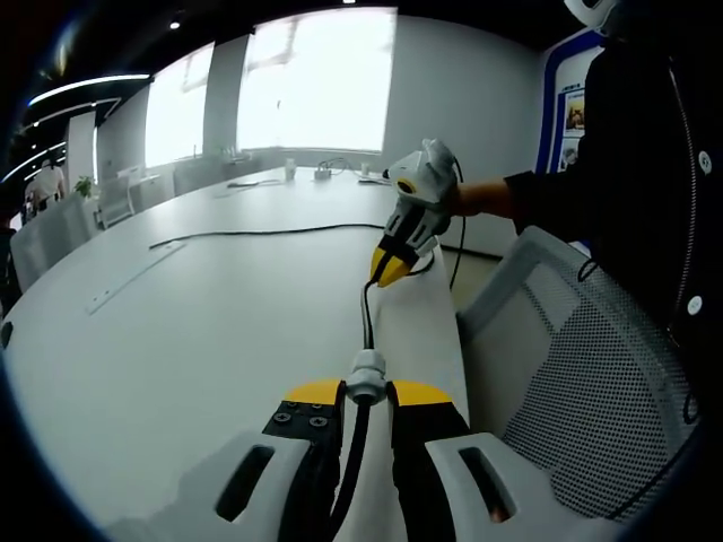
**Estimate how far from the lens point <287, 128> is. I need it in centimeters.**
214 centimeters or so.

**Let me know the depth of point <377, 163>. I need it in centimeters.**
Around 216 centimeters.

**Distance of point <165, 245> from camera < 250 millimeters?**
No.

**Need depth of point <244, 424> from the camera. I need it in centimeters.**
About 16 centimeters.

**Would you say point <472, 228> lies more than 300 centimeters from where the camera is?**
No.

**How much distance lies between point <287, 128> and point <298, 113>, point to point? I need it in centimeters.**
The distance is about 21 centimeters.

